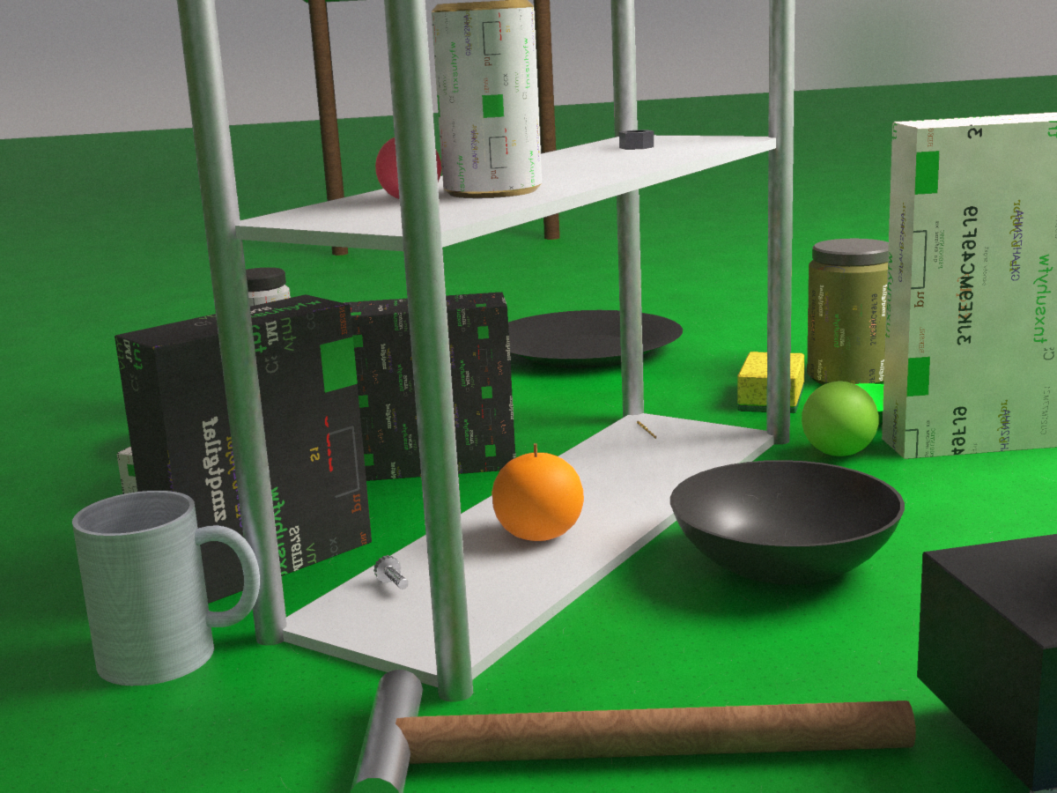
How far does the ball at x=839, y=418 lie from the point of view of this shot?
1: 109.4 centimeters 2: 71.2 centimeters
Answer: 1
At what distance from the camera does point x=596, y=532 appear?
1: 50.3 centimeters 2: 97.3 centimeters
Answer: 2
does the can at x=487, y=98 sit further than 100 centimeters away from the lens
1: No 2: Yes
Answer: 1
distance from camera to point x=819, y=344?
1: 61.1 centimeters 2: 623.5 centimeters 3: 132.6 centimeters 4: 287.5 centimeters
Answer: 3
how far away is the box at x=294, y=424 from the camera in this shot
1: 65.8 centimeters 2: 92.6 centimeters
Answer: 2
The plate at x=583, y=337 or point x=812, y=491: which one is nearer the camera?
1: point x=812, y=491 2: the plate at x=583, y=337
Answer: 1
In the actual world, the box at x=294, y=424 is how far from the ball at x=839, y=418?
1: 23.2 centimeters 2: 96.1 centimeters 3: 47.2 centimeters
Answer: 3
is point x=592, y=129 closer than 200 centimeters to the camera
1: Yes 2: No
Answer: 2
